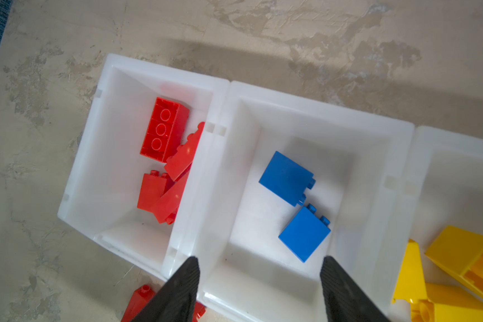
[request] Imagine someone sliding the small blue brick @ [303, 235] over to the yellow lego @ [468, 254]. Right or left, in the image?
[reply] right
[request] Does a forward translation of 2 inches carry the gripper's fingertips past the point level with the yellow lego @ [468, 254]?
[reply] yes
